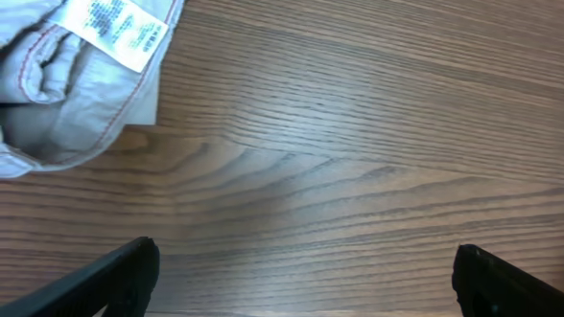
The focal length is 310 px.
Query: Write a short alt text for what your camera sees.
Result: A grey fabric item with a white tag lies at the corner of a brown wood-grain surface, with two dark gripper fingers at the lower edge.
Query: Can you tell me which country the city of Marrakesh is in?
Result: Marrakesh is in Morocco.
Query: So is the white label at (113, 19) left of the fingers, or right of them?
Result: Going by the photo, left.
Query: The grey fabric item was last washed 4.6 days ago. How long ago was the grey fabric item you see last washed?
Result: 4.6 days ago
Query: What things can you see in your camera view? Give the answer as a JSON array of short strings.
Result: ["wood-grain surface", "grey fabric item with reddish stitching", "white tag with printed text", "two dark gripper fingers"]
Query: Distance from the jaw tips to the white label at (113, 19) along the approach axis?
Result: About 0.126 meters, forward only.
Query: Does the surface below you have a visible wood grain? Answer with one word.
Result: Yes
